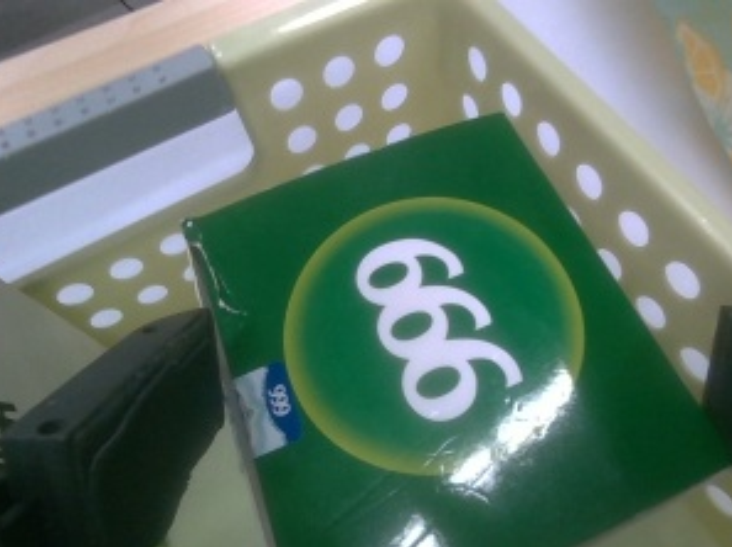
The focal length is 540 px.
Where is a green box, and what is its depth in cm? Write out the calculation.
Location: (471, 420)
Endpoints: (247, 438), (622, 295)
Span in the image = √((622 - 247)² + (438 - 295)²) = 401 px
Physical span ≈ 7.1 cm
Distance from the camera = focal length × physical span / span in the image = 540 × 7.1 / 401 = 9.6 cm
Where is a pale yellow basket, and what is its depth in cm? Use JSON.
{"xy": [356, 72], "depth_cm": 14.2}
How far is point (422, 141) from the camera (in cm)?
11.7
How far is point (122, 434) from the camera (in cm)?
6.2
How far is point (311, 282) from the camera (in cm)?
10.2
